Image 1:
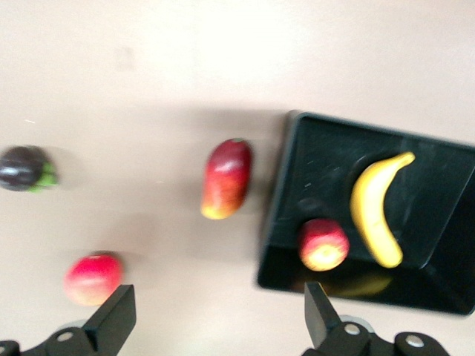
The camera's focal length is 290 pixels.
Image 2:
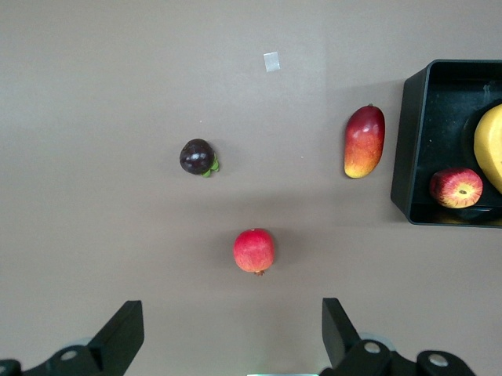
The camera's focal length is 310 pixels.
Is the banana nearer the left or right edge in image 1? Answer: right
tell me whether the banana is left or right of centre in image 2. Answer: right
